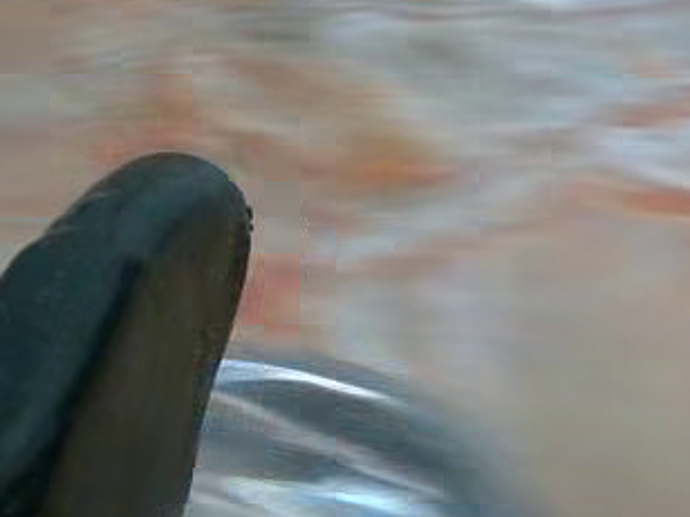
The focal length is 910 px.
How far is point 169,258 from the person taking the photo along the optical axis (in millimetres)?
77

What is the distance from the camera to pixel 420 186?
1.278 feet

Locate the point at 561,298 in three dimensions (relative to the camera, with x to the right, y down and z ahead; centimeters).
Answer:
(7.4, 1.4, 30.1)

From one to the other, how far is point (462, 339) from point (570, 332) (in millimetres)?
35

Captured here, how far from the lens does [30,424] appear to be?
2.29 inches

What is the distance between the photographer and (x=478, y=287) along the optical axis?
313 mm

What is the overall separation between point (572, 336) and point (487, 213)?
9.4 centimetres

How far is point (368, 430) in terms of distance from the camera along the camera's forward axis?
202mm

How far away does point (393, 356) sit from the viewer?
281 mm

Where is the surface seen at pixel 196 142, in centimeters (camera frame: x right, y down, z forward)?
(-7.1, -5.6, 45.7)

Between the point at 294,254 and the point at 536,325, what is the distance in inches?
4.04

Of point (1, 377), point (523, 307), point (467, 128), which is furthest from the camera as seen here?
point (467, 128)

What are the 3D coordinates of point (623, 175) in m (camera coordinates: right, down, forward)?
(0.121, -0.036, 0.382)

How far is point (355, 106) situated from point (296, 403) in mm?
298

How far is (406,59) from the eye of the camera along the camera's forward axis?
0.546 meters

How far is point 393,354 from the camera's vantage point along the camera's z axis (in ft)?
0.926

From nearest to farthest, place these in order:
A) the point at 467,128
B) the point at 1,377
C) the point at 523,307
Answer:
the point at 1,377 → the point at 523,307 → the point at 467,128

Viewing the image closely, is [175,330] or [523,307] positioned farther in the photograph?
[523,307]

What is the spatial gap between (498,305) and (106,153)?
23.6 cm

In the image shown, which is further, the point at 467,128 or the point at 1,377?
the point at 467,128

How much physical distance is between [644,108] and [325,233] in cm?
19.2

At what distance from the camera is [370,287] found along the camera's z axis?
12.60 inches
